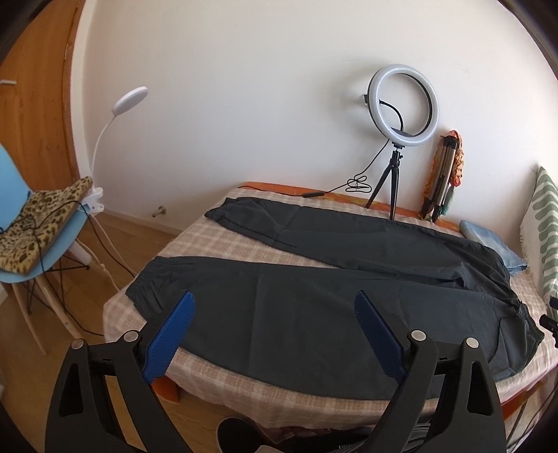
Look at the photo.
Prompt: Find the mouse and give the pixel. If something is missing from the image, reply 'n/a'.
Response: n/a

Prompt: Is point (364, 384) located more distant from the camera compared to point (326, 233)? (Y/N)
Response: N.

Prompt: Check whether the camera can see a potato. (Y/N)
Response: N.

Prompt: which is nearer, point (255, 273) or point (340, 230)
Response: Point (255, 273).

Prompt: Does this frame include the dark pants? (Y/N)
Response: Y.

